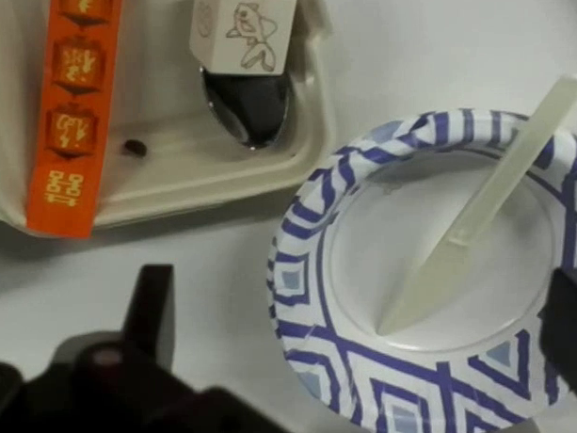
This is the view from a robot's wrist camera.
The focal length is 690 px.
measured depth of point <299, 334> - 304 mm
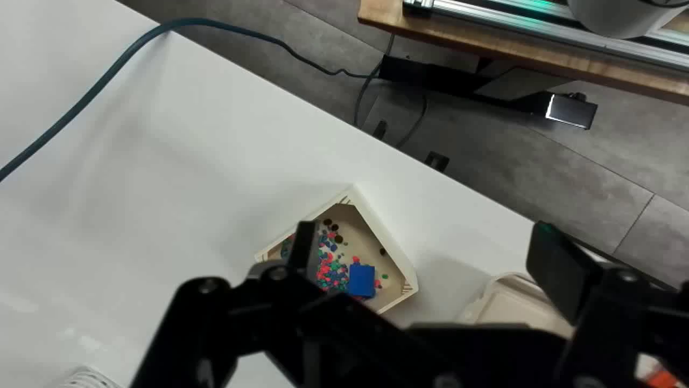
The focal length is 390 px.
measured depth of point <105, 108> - 508 mm
